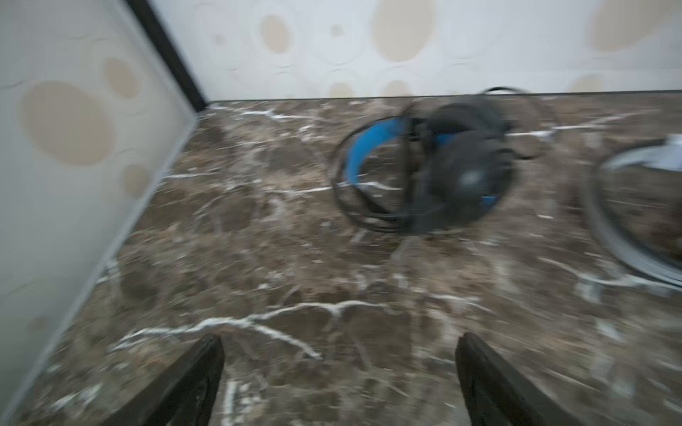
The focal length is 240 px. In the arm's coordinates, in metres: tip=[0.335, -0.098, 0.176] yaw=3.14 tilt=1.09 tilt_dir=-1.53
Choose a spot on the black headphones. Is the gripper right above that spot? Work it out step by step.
Black headphones: at (457, 170)
Where the gripper would land: (348, 378)
Gap right in the picture ≈ 0.116 m
Gap up in the picture ≈ 0.155 m
Picture right, in the arm's axes = (cos(yaw), sin(yaw)) = (cos(3.14), sin(3.14)) = (-1.000, 0.002)
Picture up, in the arm's axes = (-sin(yaw), cos(yaw)) = (-0.002, -1.000)
Move = gap right × picture right + gap up × picture up = 0.116 × (-1.000, 0.002) + 0.155 × (-0.002, -1.000) = (-0.116, -0.155) m
Goal = tip + move = (0.335, -0.098) + (-0.116, -0.155) = (0.219, -0.253) m
Distance to move = √((-0.116)² + (-0.155)²) = 0.194 m
Lined up (within 0.02 m)? 0.194 ≥ 0.02, so no
